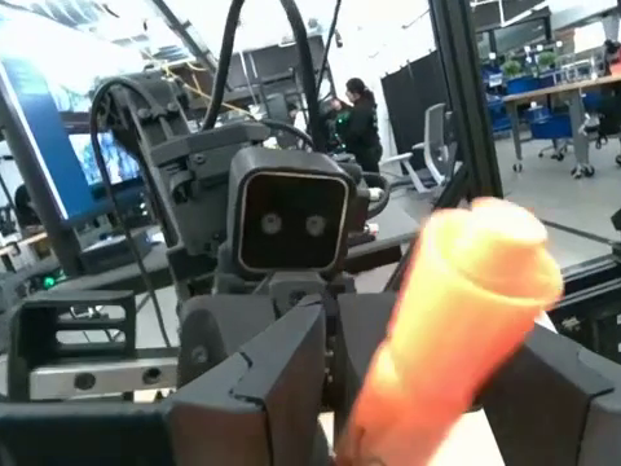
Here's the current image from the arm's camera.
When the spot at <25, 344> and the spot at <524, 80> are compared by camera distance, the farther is the spot at <524, 80>.
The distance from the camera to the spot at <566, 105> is 402.2 cm.
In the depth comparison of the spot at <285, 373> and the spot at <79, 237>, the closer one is the spot at <285, 373>.
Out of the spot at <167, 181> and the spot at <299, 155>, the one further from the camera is the spot at <167, 181>.
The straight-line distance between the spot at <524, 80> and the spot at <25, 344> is 522.8 cm.
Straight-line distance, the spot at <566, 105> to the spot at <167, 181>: 481.2 cm.
